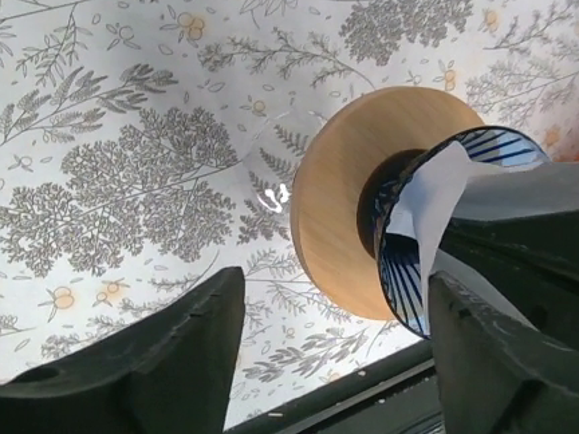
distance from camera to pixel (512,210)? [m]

0.180 m

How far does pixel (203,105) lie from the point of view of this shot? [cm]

35.3 cm

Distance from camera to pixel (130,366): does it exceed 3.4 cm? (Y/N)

Y

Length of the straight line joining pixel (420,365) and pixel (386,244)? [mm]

326 mm

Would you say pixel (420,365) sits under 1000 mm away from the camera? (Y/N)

Y

